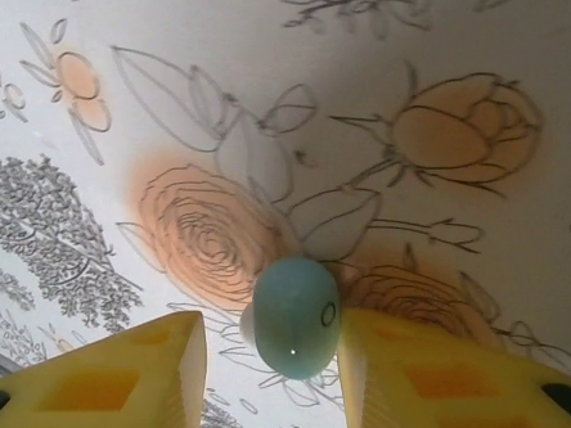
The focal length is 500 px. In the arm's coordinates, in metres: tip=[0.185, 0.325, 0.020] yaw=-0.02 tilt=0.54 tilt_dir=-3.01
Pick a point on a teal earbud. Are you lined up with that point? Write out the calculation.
Teal earbud: at (295, 315)
Where the gripper would land: (272, 332)
Error right in the picture ≈ 0.005 m
Error up in the picture ≈ 0.009 m
Picture right, in the arm's axes = (cos(yaw), sin(yaw)) = (cos(-0.02), sin(-0.02)) = (1.000, -0.020)
Picture up, in the arm's axes = (-sin(yaw), cos(yaw)) = (0.020, 1.000)
Move = error right * picture right + error up * picture up = 0.005 * (1.000, -0.020) + 0.009 * (0.020, 1.000) = (0.005, 0.009) m
New position = tip + move = (0.185, 0.325) + (0.005, 0.009) = (0.190, 0.334) m
Distance to move = sqrt(0.005^2 + 0.009^2) = 0.010 m
Lined up (within 0.02 m)? 0.010 < 0.02, so yes
